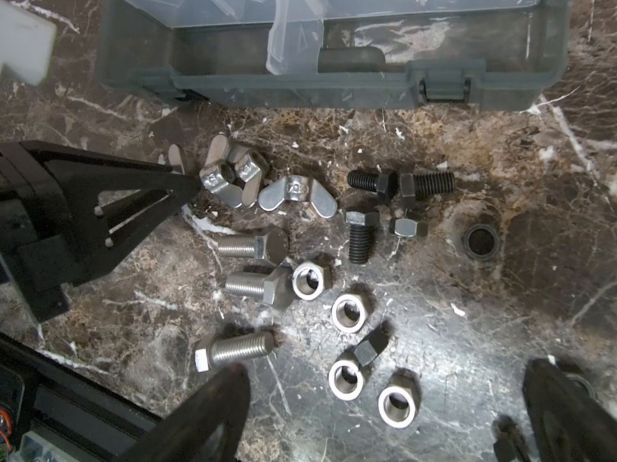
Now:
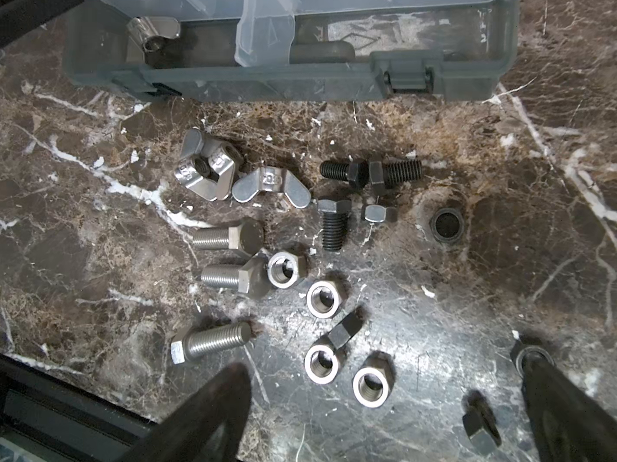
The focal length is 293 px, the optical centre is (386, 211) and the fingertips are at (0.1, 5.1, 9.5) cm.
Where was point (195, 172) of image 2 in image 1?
[221, 178]
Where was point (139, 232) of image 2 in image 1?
[164, 236]
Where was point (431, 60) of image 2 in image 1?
[471, 70]
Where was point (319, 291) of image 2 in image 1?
[344, 304]
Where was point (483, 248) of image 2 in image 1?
[518, 267]
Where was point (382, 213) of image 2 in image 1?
[413, 228]
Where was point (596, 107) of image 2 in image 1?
out of view
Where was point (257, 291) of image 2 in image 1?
[281, 302]
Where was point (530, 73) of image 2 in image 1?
[573, 81]
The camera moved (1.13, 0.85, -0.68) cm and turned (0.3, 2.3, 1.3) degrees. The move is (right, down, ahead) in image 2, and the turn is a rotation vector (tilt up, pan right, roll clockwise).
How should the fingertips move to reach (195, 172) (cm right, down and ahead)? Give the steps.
Same point in image 1: (221, 178)
Lens distortion: small, but non-square pixels can throw off triangulation
Estimated depth ≈ 21.9 cm
Right of the camera ≈ -14.3 cm
Down from the camera ≈ -2.7 cm
From the fingertips = (right, down, depth) − fingertips = (-14.3, -2.7, 21.9) − (0.1, 5.1, 9.5) = (-14.4, -7.8, 12.4) cm
Is that point where the fingertips would close? no
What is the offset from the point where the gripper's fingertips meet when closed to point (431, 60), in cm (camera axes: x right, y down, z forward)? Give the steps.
Same point in image 1: (471, 70)
Lens distortion: small
Without the rotation = (471, 70) rotated by (-0.3, -2.3, -1.3) degrees = (455, 72)
Shift in x = 455 − 431 = 24 px
Pixels from centre = 455 − 386 = 69 px
Depth = (focal length × move right − pixels from centre × move ahead) ÷ shift = (293 × 1.13 − 69 × (-0.68)) ÷ 24 = (331.09 − (-46.92)) ÷ 24 = 378.01 ÷ 24 = 15.8 cm
Right of the camera ≈ 2.4 cm
Down from the camera ≈ -7.6 cm
From the fingertips = (right, down, depth) − fingertips = (2.4, -7.6, 15.8) − (0.1, 5.1, 9.5) = (2.3, -12.7, 6.3) cm
Is that point where the fingertips would close? no
